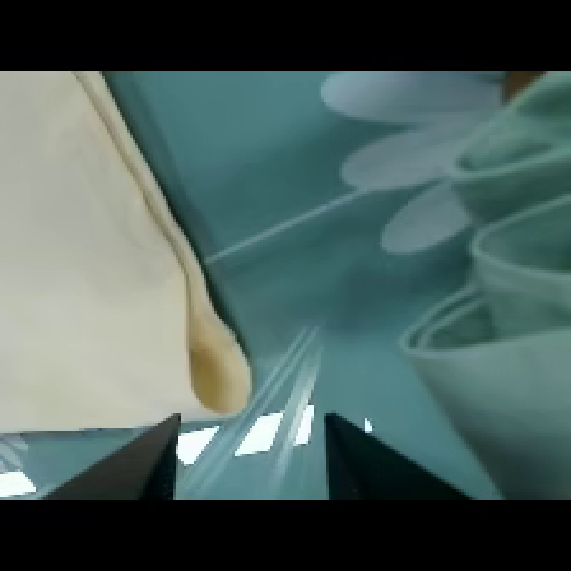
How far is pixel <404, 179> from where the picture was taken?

roughly 15.4cm

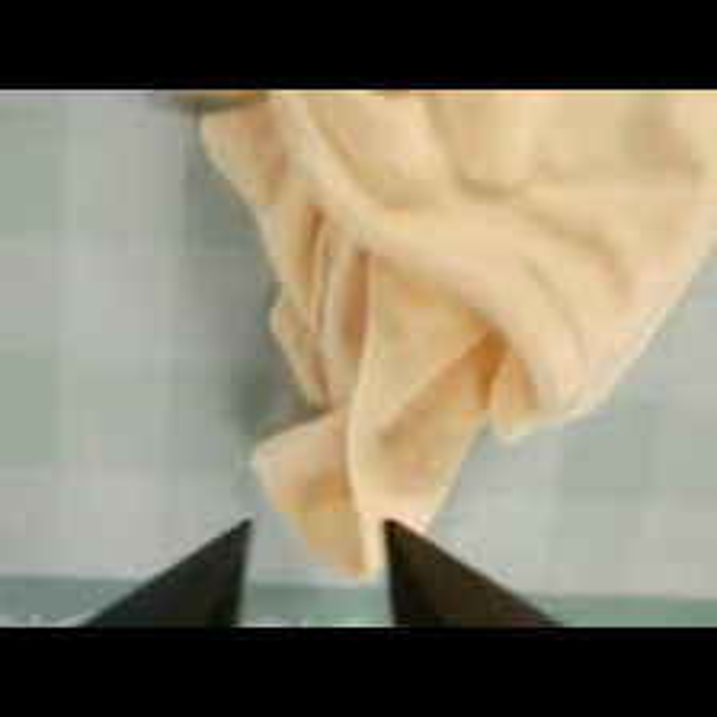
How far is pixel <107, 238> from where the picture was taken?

roughly 27.2cm

